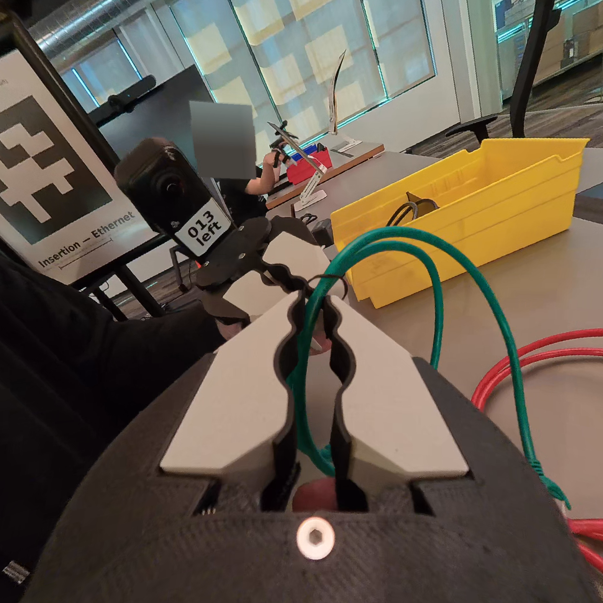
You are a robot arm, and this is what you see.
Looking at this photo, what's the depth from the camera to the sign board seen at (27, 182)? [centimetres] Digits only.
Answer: 50.0
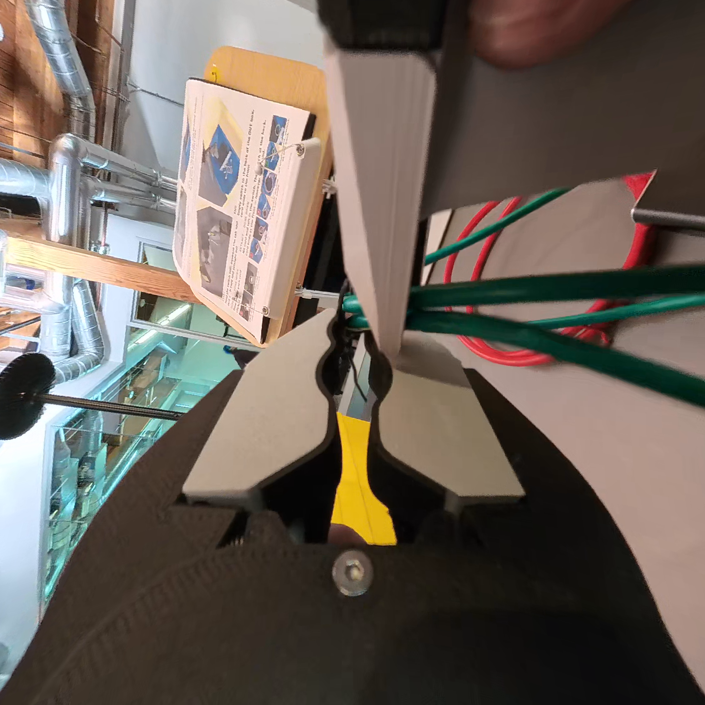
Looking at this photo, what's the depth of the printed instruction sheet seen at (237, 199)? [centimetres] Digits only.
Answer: 43.7
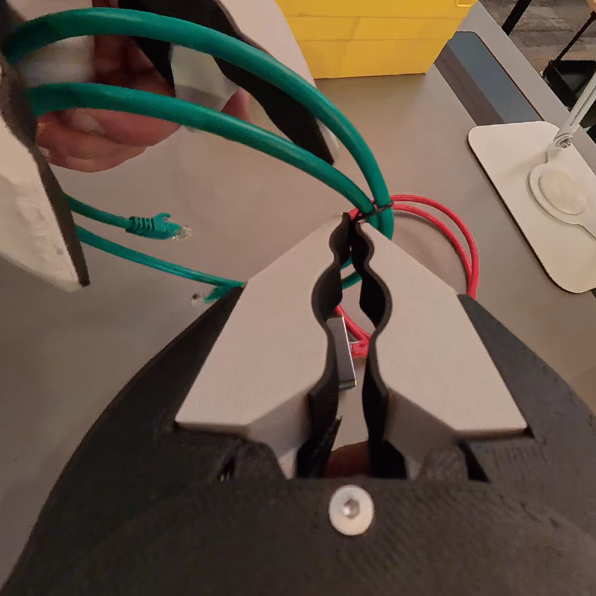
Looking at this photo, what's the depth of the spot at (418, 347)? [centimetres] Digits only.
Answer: 7.8
